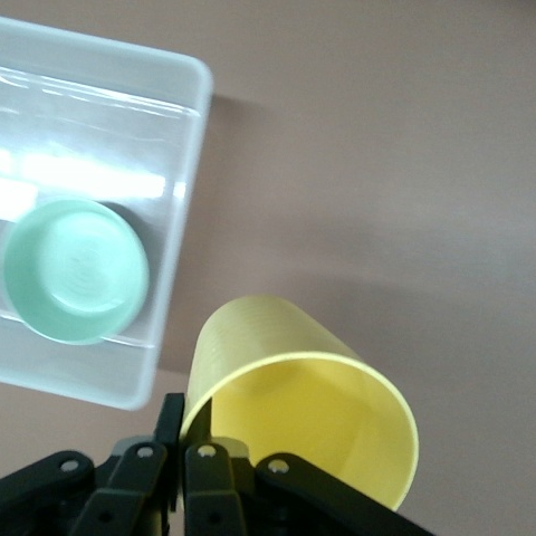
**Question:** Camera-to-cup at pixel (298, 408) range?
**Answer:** 213mm

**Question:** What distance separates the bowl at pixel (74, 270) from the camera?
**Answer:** 393mm

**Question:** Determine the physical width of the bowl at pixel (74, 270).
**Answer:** 118mm

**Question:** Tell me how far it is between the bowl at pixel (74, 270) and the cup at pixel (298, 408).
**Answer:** 255mm

